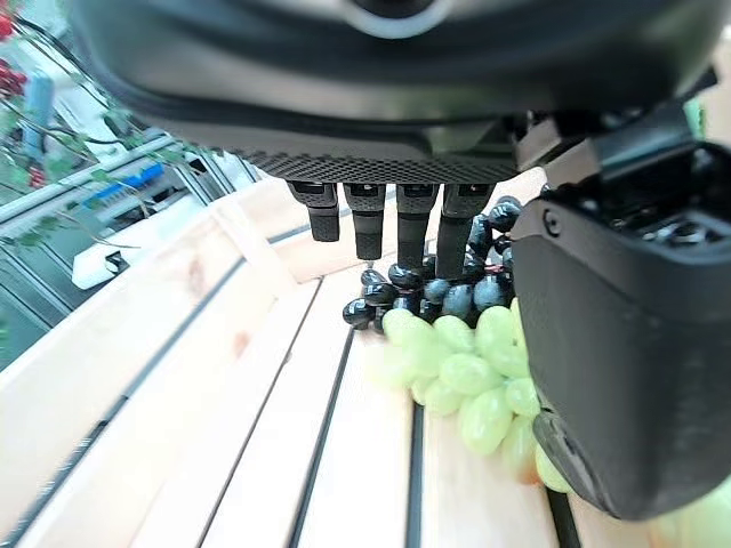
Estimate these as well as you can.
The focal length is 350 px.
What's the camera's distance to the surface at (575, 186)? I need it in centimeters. 6.0 centimeters.
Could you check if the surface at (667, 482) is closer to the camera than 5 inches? Yes.
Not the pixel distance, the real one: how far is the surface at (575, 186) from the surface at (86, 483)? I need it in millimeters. 314 millimeters.
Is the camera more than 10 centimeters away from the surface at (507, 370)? Yes.
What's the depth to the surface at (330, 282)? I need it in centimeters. 44.0 centimeters.
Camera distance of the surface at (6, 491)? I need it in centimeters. 18.7 centimeters.
